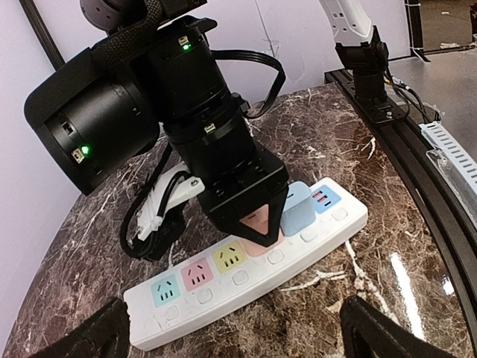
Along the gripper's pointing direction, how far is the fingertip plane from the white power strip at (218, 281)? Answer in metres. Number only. 0.125
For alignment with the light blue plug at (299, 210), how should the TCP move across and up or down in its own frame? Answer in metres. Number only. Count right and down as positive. [0.063, 0.040]
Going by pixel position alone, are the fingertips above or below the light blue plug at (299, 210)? below
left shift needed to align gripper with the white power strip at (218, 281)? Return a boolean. true
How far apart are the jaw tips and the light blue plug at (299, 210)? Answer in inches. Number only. 6.6
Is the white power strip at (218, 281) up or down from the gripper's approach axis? down
